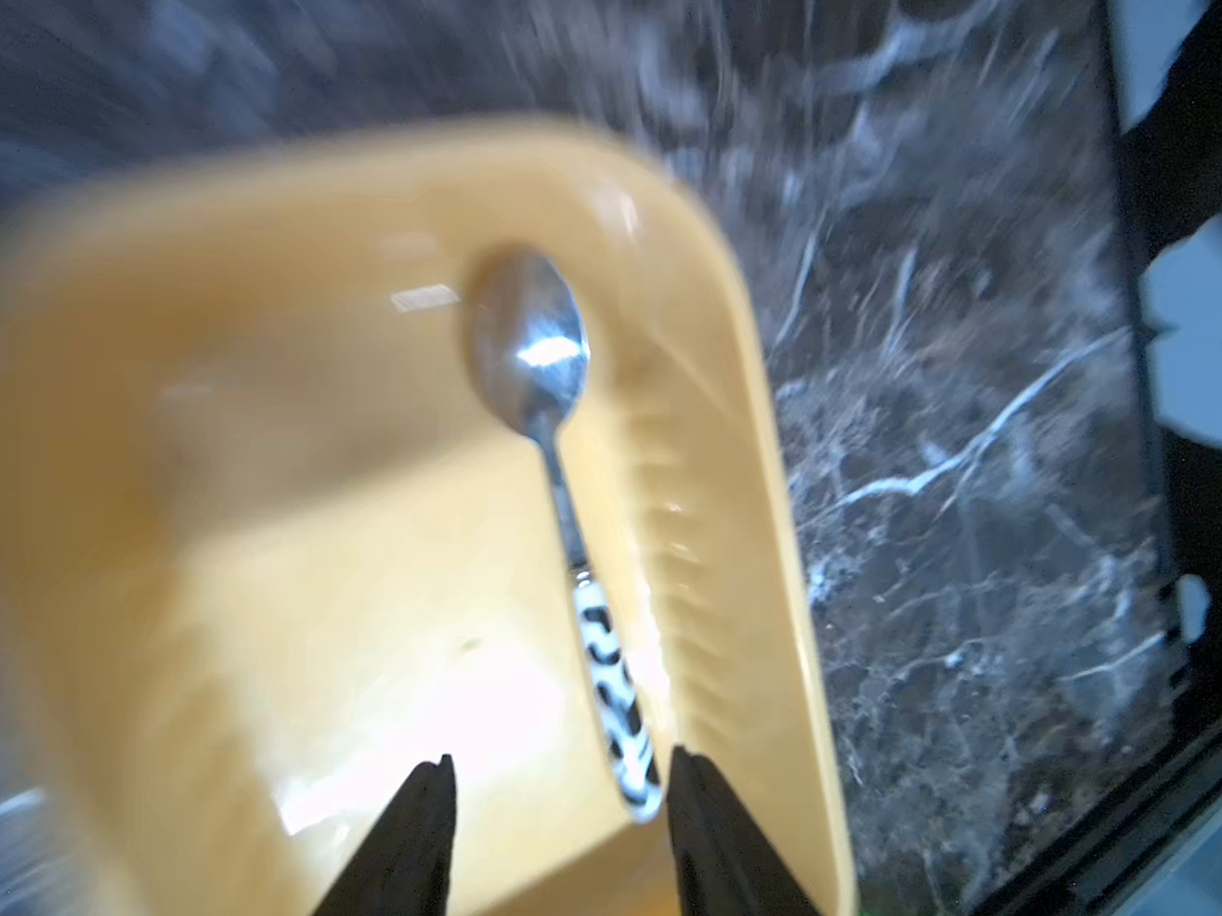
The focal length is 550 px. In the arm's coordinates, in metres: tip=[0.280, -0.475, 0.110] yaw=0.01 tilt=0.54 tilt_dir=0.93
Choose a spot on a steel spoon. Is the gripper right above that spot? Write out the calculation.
Steel spoon: at (526, 340)
Spot straight below the gripper: (458, 620)
Gap right in the image ≈ 0.019 m
Gap up in the image ≈ 0.084 m
Image right, in the arm's axes = (cos(yaw), sin(yaw)) = (cos(0.01), sin(0.01)) = (1.000, 0.010)
Image up, in the arm's axes = (-sin(yaw), cos(yaw)) = (-0.010, 1.000)
Move = gap right × image right + gap up × image up = 0.019 × (1.000, 0.010) + 0.084 × (-0.010, 1.000) = (0.018, 0.084) m
Target = tip + move = (0.280, -0.475) + (0.018, 0.084) = (0.298, -0.391) m
Distance to move = √(0.018² + 0.084²) = 0.086 m
Lined up (within 0.02 m)? 0.086 ≥ 0.02, so no
